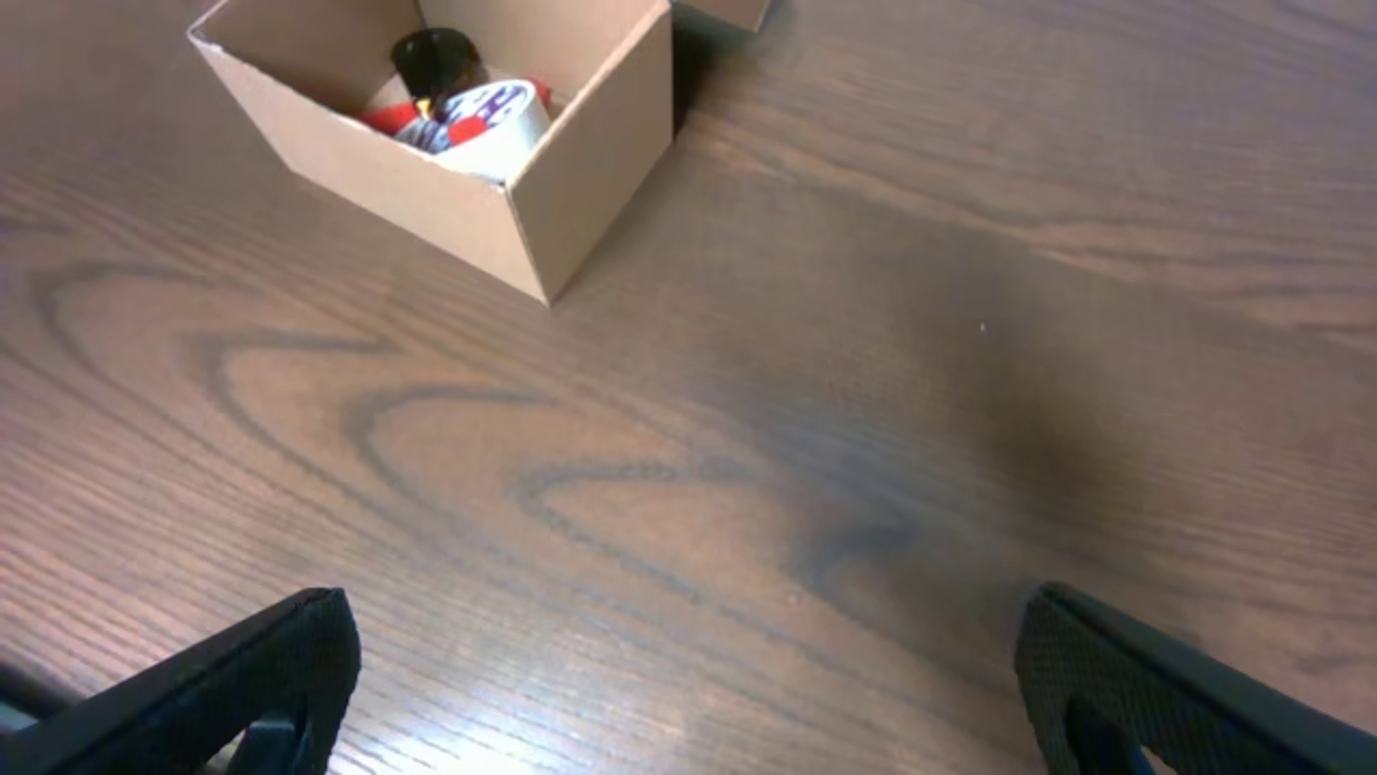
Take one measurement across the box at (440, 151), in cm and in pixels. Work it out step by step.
Real size ~ 22.1 cm
Opposite edges: (276, 151), (663, 151)
Apparent size = 663 - 276 = 387 px
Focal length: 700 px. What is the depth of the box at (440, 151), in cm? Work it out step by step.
Depth = focal length * real size / apparent size = 700 * 22.1 / 387 = 40.0 cm
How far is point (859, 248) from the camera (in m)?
0.395
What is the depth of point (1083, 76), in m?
0.447
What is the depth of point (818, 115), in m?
0.434
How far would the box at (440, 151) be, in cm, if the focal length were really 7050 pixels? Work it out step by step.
Depth = focal length * real size / apparent size = 7050 * 22.1 / 387 = 402.6 cm
